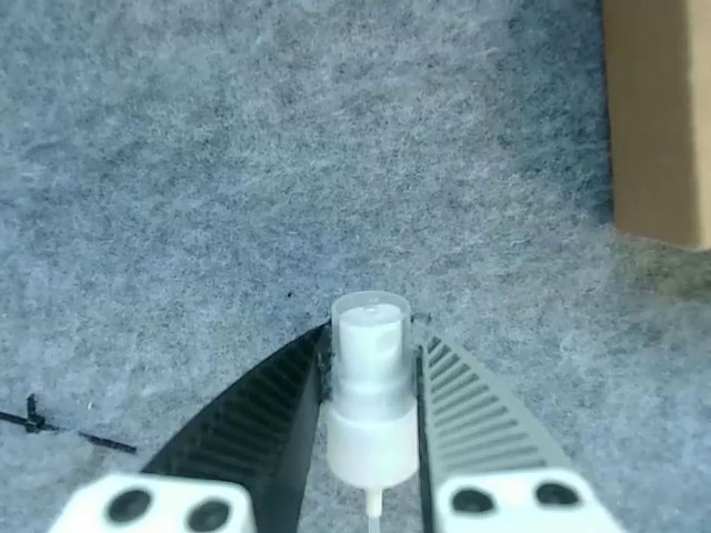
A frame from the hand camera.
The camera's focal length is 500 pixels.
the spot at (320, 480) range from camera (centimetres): 16.4
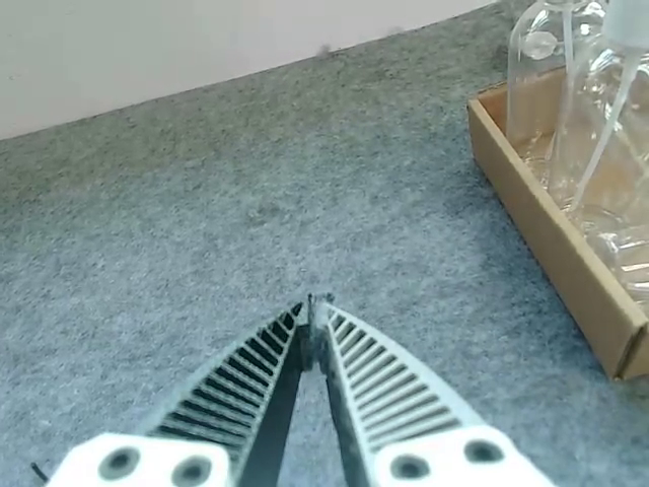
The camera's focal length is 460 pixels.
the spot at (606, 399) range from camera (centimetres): 17.5
